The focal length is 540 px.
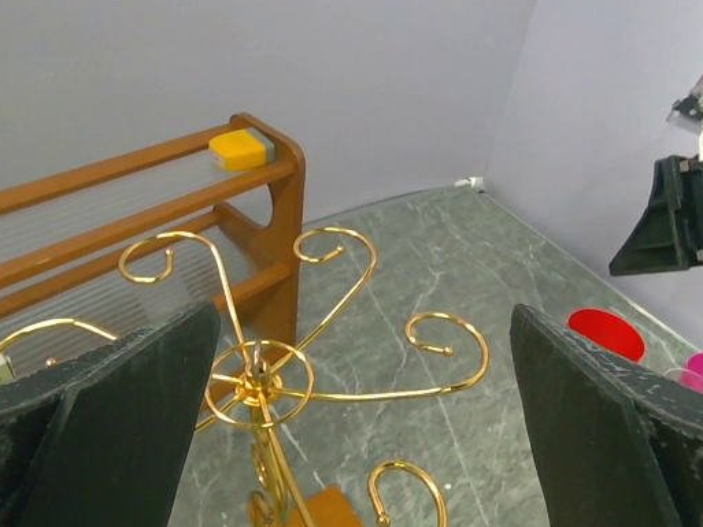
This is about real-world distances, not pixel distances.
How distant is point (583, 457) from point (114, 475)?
87 mm

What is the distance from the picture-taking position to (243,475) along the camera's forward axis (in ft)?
1.915

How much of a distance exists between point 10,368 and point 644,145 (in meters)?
0.881

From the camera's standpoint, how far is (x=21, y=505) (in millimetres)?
79

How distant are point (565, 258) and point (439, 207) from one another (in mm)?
252

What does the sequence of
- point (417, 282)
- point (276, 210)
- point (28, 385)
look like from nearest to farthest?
point (28, 385) < point (276, 210) < point (417, 282)

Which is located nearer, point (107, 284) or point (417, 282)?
point (107, 284)

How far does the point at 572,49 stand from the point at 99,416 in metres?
0.978

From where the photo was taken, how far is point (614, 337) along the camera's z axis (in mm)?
580

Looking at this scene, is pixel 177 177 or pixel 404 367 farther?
pixel 404 367

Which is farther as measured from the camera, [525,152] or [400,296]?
[525,152]

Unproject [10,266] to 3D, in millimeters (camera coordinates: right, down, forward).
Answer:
(-232, 2, 377)

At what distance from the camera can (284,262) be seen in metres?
0.607

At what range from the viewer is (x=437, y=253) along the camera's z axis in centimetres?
91.7

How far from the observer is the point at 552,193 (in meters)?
1.008

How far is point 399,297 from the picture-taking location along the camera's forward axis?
32.32 inches

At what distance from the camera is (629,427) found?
0.261 feet

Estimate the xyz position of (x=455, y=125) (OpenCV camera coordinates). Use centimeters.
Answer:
(20.0, -26.6, 101.3)

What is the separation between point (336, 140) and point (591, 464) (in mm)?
830

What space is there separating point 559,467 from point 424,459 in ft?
1.767

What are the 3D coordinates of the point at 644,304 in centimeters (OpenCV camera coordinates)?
(51.4, 7.2, 90.8)

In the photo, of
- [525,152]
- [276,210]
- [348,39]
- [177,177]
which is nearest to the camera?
[177,177]

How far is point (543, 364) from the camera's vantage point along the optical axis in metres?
0.119
